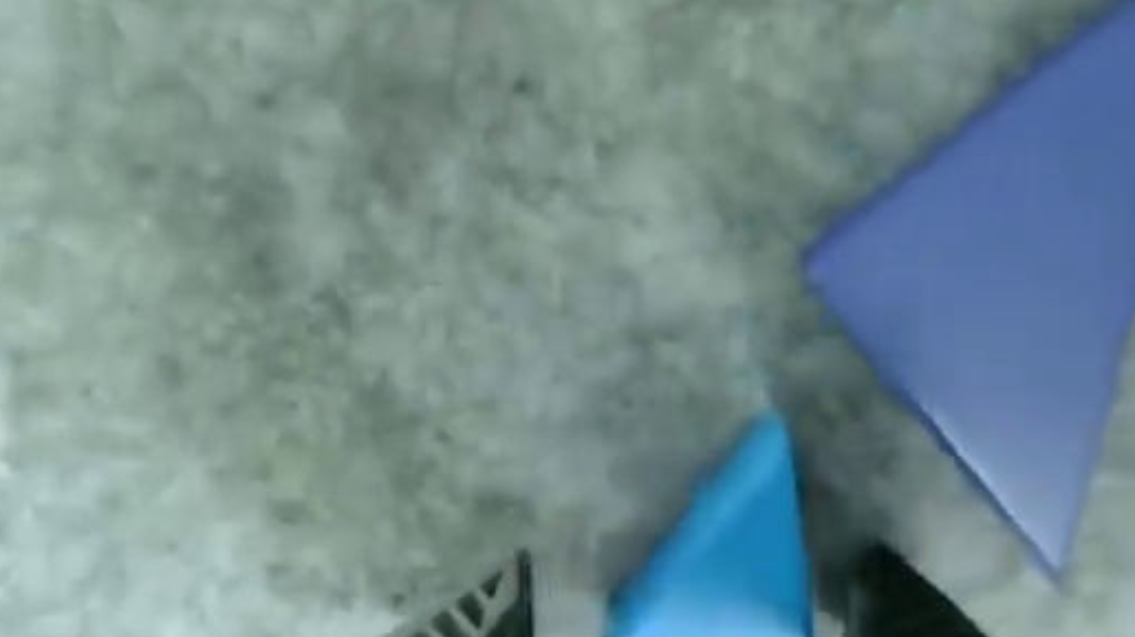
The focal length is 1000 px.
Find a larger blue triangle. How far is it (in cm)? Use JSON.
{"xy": [1034, 278], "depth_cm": 10.2}
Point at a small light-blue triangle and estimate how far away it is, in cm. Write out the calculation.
Location: (730, 618)
Opposite edges: (607, 622), (811, 602)
Size in the image = sqrt((811 - 607)^2 + (622 - 602)^2) = 205 px
Real size ≈ 2.3 cm
Depth = focal length * real size / size in the image = 1000 * 2.3 / 205 = 11.2 cm
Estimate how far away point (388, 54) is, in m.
0.095
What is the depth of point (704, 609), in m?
0.108
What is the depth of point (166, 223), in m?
0.099
